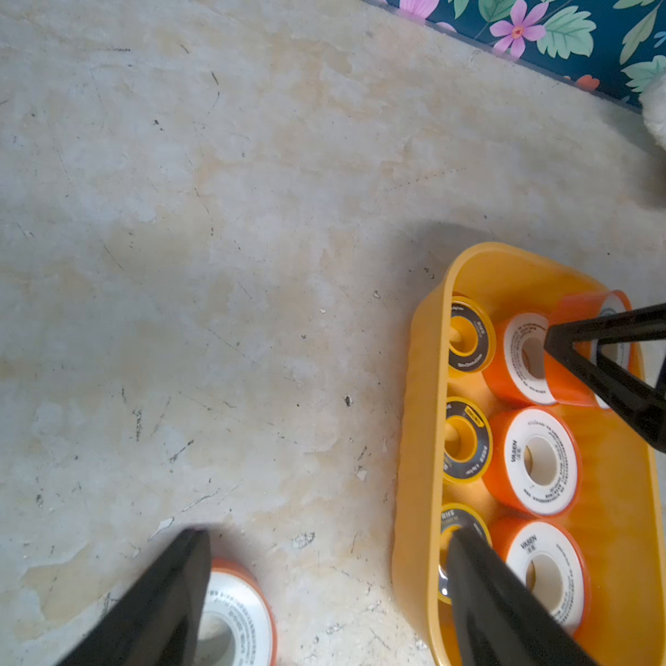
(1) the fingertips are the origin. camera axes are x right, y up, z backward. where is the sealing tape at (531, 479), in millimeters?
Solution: (130, -41, -154)
